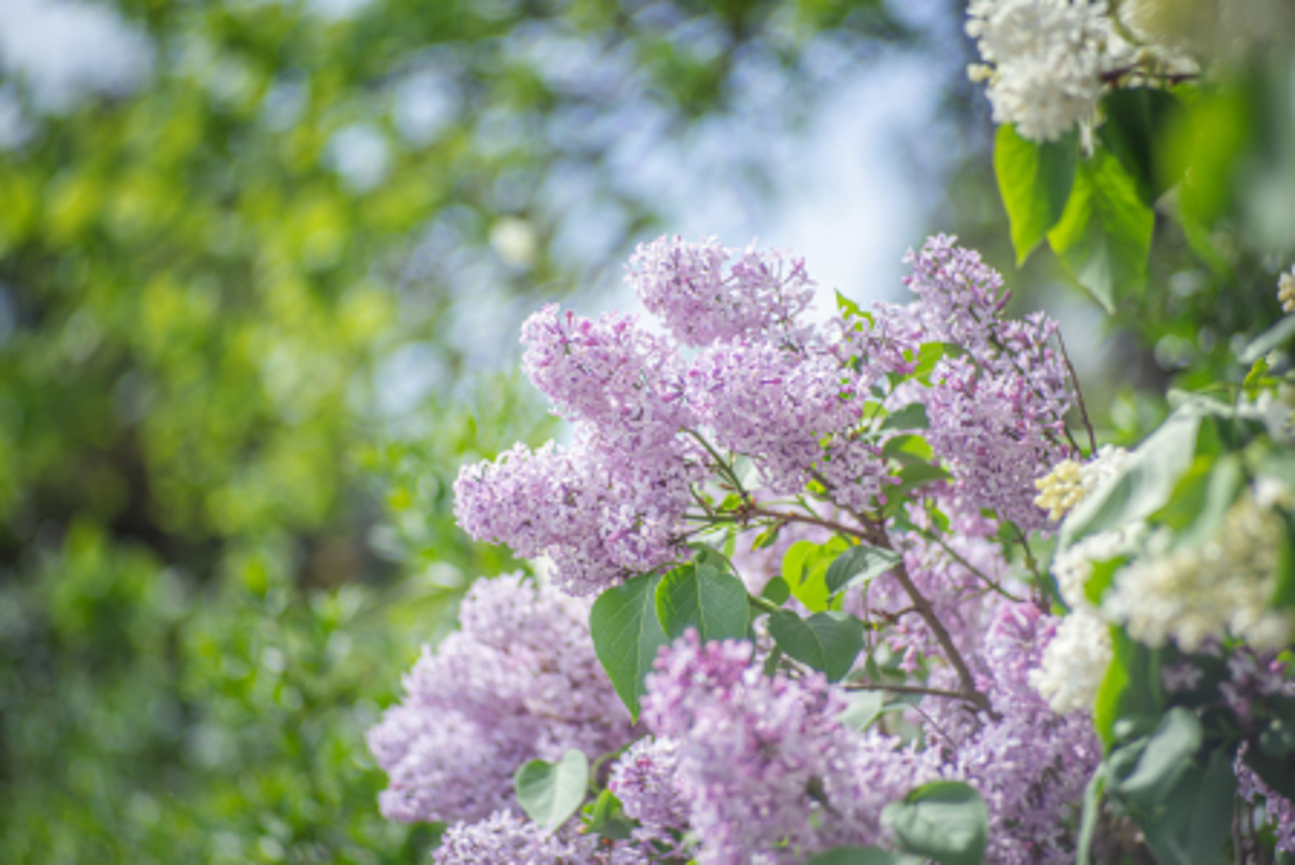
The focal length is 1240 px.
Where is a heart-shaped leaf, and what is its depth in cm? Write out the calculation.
Location: (820, 641)
Opposite edges: (771, 624), (860, 650)
Span in the image = √((860 - 771)² + (650 - 624)²) = 93 px
True span ≈ 4.1 cm
Depth = focal length · true span / span in the image = 1240 · 4.1 / 93 = 54.7 cm
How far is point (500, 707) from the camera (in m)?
0.724
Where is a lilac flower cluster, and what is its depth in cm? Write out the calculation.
Location: (682, 407)
Opposite edges: (462, 523), (895, 321)
Span in the image = √((895 - 462)² + (523 - 321)²) = 478 px
True span ≈ 21.2 cm
Depth = focal length · true span / span in the image = 1240 · 21.2 / 478 = 55.0 cm
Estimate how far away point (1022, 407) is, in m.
0.564
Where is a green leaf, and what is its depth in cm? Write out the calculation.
Location: (1106, 232)
Opposite edges: (1100, 151), (1108, 309)
Span in the image = √((1108 - 1100)² + (309 - 151)²) = 158 px
True span ≈ 6.5 cm
Depth = focal length · true span / span in the image = 1240 · 6.5 / 158 = 51.0 cm
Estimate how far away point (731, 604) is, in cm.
53.1
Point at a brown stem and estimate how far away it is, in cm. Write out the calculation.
Location: (912, 595)
Opposite edges: (751, 506), (987, 699)
Span in the image = √((987 - 751)² + (699 - 506)²) = 305 px
True span ≈ 14.8 cm
Depth = focal length · true span / span in the image = 1240 · 14.8 / 305 = 60.2 cm
